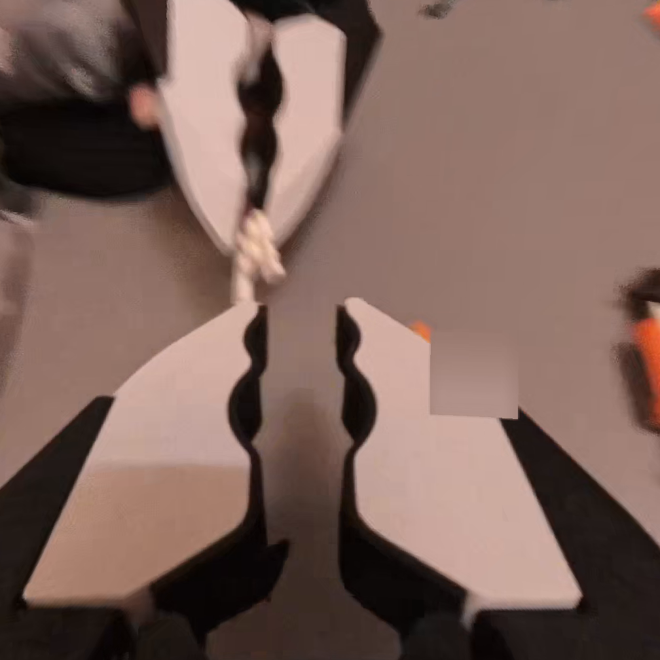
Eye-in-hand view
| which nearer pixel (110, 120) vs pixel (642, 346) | Pixel (642, 346). |
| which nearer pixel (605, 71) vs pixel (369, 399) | Pixel (369, 399). |
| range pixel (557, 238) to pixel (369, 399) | 158 millimetres. |
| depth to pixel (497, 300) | 215 millimetres. |
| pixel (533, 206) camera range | 230 millimetres. |
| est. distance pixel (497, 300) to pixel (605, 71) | 128 millimetres. |
